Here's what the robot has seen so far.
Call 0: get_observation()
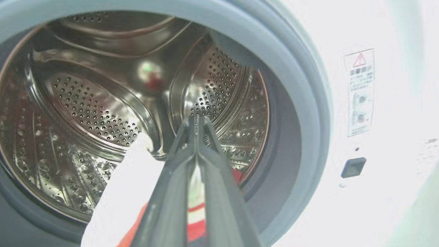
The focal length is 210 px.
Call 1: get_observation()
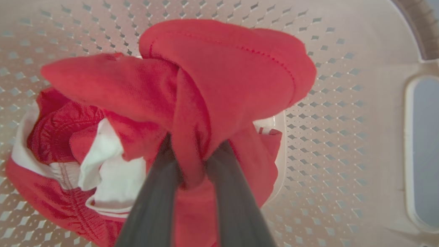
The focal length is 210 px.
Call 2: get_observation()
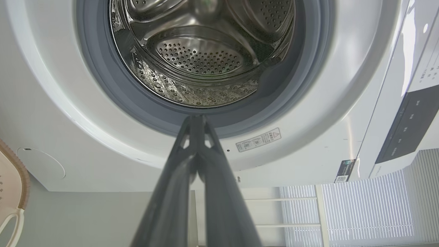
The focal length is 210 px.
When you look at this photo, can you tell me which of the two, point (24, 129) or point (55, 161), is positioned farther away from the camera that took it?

My answer is point (55, 161).

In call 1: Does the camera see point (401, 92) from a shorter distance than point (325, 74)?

Yes

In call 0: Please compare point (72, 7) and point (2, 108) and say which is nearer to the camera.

Closer: point (72, 7)

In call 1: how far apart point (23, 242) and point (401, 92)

Approximately 30 cm.

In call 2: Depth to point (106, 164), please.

I'd say 40 cm.

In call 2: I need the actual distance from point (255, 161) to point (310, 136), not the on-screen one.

I'd say 11 cm.

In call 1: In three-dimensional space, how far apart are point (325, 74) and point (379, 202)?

~11 cm

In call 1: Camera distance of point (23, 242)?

Estimated at 14 cm.

